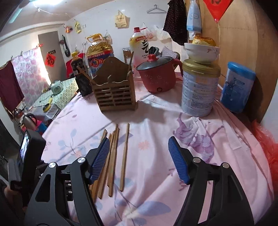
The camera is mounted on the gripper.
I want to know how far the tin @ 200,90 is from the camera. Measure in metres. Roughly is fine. 0.27 m.
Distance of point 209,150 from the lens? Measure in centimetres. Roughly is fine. 22 cm.
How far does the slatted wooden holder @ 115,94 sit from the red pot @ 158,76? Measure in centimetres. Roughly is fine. 18 cm.
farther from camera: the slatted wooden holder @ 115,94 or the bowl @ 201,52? The slatted wooden holder.
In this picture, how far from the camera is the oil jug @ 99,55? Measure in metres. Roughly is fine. 0.50 m.
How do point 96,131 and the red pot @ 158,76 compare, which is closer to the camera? Point 96,131.
